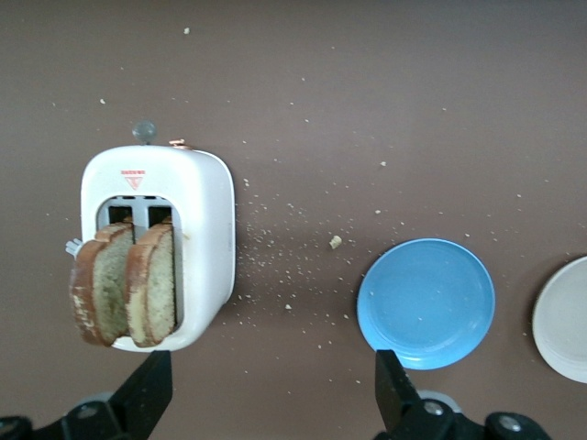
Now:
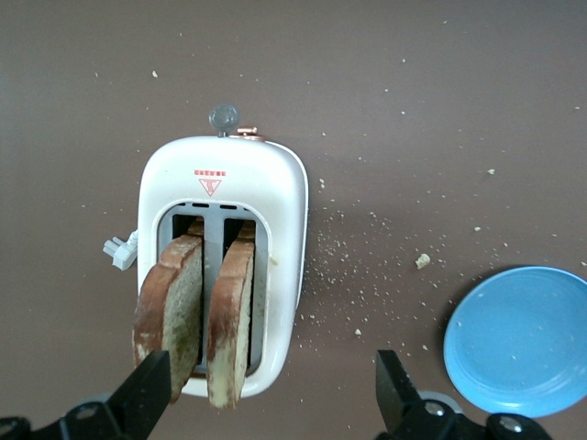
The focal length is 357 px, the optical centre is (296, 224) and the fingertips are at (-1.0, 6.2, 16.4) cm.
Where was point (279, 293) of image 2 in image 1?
[194, 262]
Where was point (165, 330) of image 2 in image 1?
[95, 285]
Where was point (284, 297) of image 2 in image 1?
[200, 265]
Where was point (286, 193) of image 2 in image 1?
[194, 184]
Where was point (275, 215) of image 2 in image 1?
[185, 201]
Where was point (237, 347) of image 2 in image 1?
[150, 295]
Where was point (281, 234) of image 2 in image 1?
[191, 215]
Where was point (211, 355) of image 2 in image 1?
[127, 298]
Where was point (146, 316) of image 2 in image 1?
[79, 274]
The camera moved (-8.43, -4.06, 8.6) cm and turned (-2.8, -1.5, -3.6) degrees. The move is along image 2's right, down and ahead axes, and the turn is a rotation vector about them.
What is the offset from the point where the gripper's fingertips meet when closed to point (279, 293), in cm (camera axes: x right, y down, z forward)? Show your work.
Match in image 1: (194, 262)
Lens distortion: small
Without the rotation = (194, 262) rotated by (2.8, 1.5, 3.6) degrees = (203, 238)
Shift in x = 203 - 279 = -76 px
Pixels from centre = 203 - 296 = -93 px
Depth = (focal length · move right - pixels from centre · move ahead) / shift = (357 · (-8.43) - (-93) · 8.6) / (-76) = (-3009.51 - (-799.8)) / (-76) = -2209.71 / (-76) = 29.1 cm
Right of the camera = (x - centre x) · depth / focal length = (279 - 296) · 29.1 / 357 = -1.4 cm
Down from the camera = (y - centre y) · depth / focal length = (293 - 224) · 29.1 / 357 = 5.6 cm
From the fingertips = (right, down, depth) - fingertips = (-1.4, 5.6, 29.1) - (-1.0, 6.2, 16.4) = (-0.4, -0.6, 12.7) cm
Between the fingers? no
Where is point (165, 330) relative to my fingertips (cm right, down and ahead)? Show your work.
Match in image 1: (95, 285)
Lens distortion: small
Without the rotation = (95, 285) rotated by (2.8, 1.5, 3.6) degrees = (106, 254)
Shift in y = 254 - 330 = -76 px
Pixels from centre = 254 - 224 = 30 px
Depth = (focal length · move down - pixels from centre · move ahead) / shift = (357 · (-4.06) - 30 · 8.6) / (-76) = (-1449.42 - 258) / (-76) = -1707.42 / (-76) = 22.5 cm
Right of the camera = (x - centre x) · depth / focal length = (165 - 296) · 22.5 / 357 = -8.3 cm
Down from the camera = (y - centre y) · depth / focal length = (330 - 224) · 22.5 / 357 = 6.7 cm
From the fingertips = (right, down, depth) - fingertips = (-8.3, 6.7, 22.5) - (-1.0, 6.2, 16.4) = (-7.3, 0.5, 6.1) cm
Between the fingers? no
